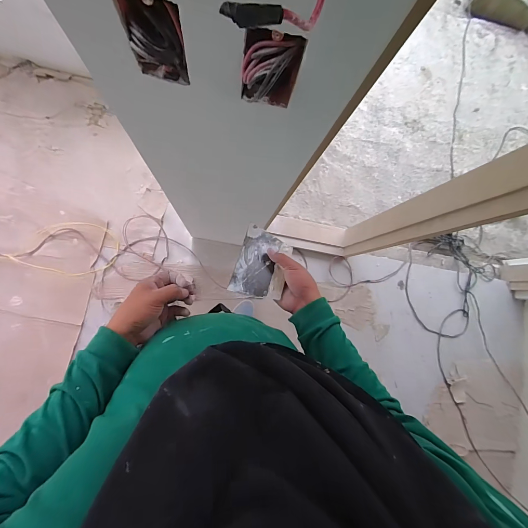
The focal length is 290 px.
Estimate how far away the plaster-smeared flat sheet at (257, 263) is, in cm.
55.0
